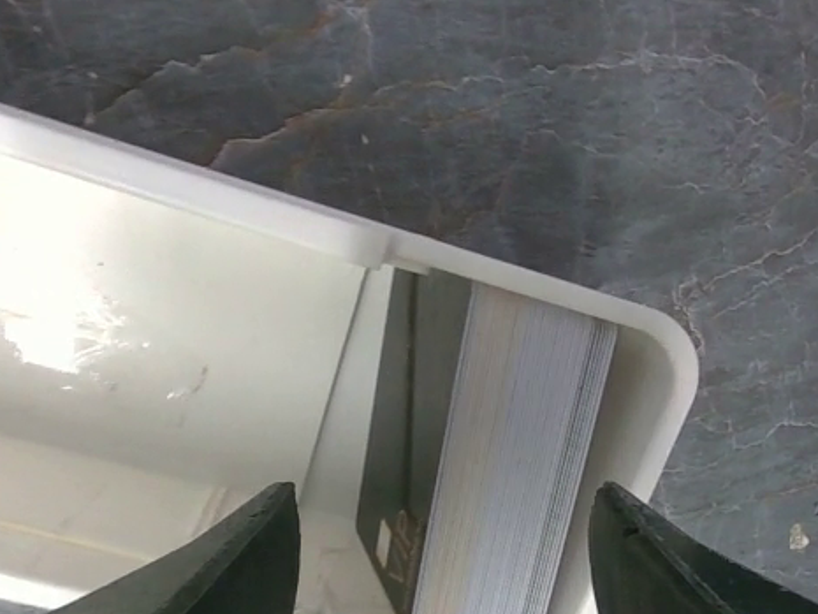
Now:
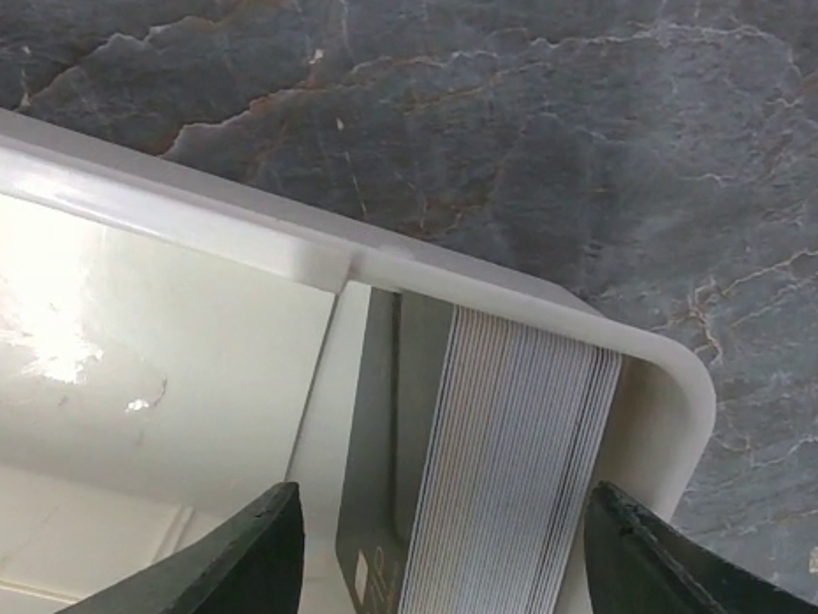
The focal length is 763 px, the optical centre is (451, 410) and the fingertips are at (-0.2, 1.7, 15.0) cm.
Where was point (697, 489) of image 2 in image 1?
[685, 470]
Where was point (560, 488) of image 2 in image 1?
[563, 453]
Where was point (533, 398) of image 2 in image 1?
[541, 367]
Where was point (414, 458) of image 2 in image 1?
[430, 434]
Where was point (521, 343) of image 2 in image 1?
[531, 318]
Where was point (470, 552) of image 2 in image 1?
[484, 513]
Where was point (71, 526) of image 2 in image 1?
[120, 499]
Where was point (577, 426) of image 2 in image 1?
[578, 394]
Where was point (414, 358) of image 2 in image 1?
[430, 341]
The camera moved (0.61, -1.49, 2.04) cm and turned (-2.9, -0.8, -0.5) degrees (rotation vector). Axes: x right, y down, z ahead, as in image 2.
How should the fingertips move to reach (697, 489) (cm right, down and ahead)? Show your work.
Match in image 1: (685, 470)
Lens distortion: small
With the camera's turn undone = (685, 470) rotated by (2.9, 0.8, 0.5) degrees = (696, 434)
Shift in y = 434 - 489 = -55 px
Pixels from centre = 434 - 410 = 24 px
Depth = (focal length * move down - pixels from centre * move ahead) / shift = (763 * (-1.49) - 24 * 2.04) / (-55) = (-1136.87 - 48.96) / (-55) = -1185.83 / (-55) = 21.6 cm
Right of the camera = (x - centre x) * depth / focal length = (697 - 451) * 21.6 / 763 = 7.0 cm
Down from the camera = (y - centre y) * depth / focal length = (489 - 410) * 21.6 / 763 = 2.2 cm
From the fingertips = (right, down, depth) - fingertips = (7.0, 2.2, 21.6) - (-0.2, 1.7, 15.0) = (7.2, 0.5, 6.6) cm
Is that point where the fingertips would close? no
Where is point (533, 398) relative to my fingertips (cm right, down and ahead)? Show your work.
Match in image 1: (541, 367)
Lens distortion: small
With the camera's turn undone = (541, 367) rotated by (2.9, 0.8, 0.5) degrees = (553, 329)
Shift in y = 329 - 398 = -69 px
Pixels from centre = 329 - 410 = -81 px
Depth = (focal length * move down - pixels from centre * move ahead) / shift = (763 * (-1.49) - (-81) * 2.04) / (-69) = (-1136.87 - (-165.24)) / (-69) = -971.63 / (-69) = 14.1 cm
Right of the camera = (x - centre x) * depth / focal length = (533 - 451) * 14.1 / 763 = 1.5 cm
Down from the camera = (y - centre y) * depth / focal length = (398 - 410) * 14.1 / 763 = -0.2 cm
From the fingertips = (right, down, depth) - fingertips = (1.5, -0.2, 14.1) - (-0.2, 1.7, 15.0) = (1.7, -1.9, -0.9) cm
Is that point where the fingertips would close? no
